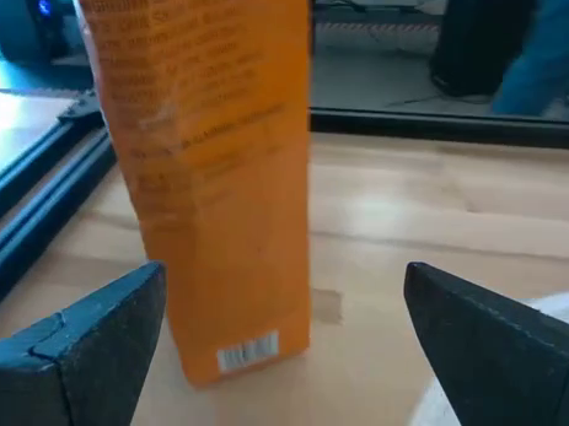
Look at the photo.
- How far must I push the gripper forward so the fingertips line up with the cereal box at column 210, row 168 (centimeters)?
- 2.6 centimeters
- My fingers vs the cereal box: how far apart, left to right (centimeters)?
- left by 2.3 centimeters
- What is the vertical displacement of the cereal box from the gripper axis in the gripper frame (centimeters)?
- up by 2.4 centimeters
